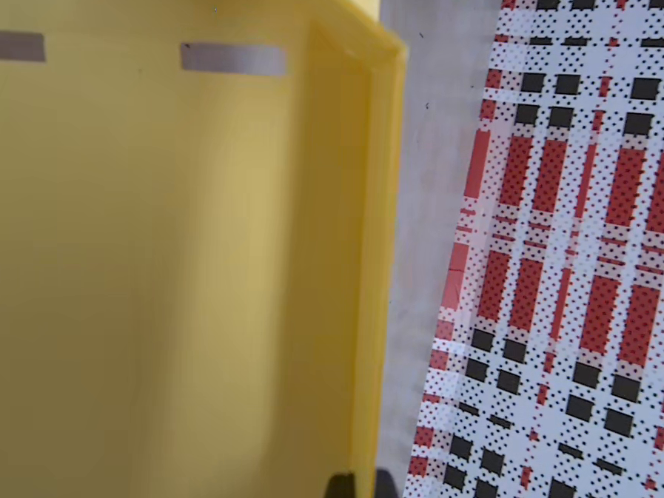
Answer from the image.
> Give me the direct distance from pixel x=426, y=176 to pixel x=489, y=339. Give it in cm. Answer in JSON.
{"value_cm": 22.3}
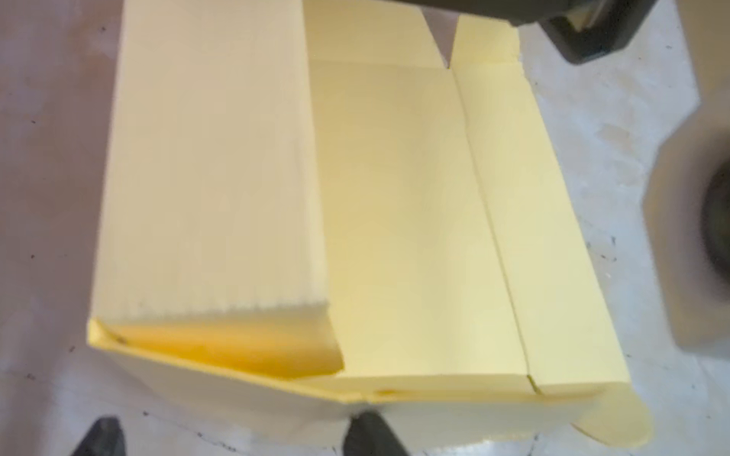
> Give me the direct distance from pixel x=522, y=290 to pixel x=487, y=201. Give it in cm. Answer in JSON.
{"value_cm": 3.6}
